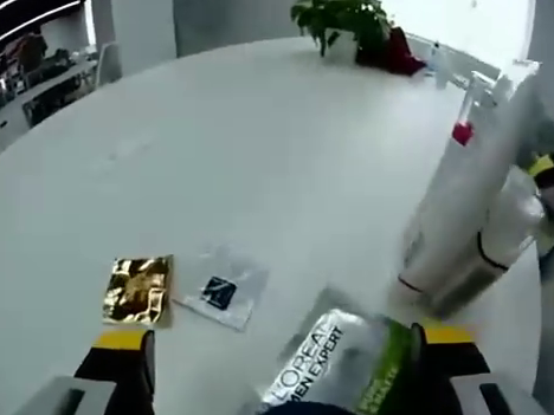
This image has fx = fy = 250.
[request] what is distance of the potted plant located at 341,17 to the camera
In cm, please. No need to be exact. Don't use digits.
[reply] sixty-four centimetres
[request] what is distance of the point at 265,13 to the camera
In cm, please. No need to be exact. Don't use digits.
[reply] two hundred ten centimetres
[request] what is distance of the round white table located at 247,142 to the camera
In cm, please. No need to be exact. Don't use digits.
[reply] thirty-four centimetres
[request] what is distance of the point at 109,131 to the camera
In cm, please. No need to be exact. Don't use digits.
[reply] thirty-eight centimetres
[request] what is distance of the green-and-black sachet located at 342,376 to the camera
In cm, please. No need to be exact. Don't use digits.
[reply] fourteen centimetres
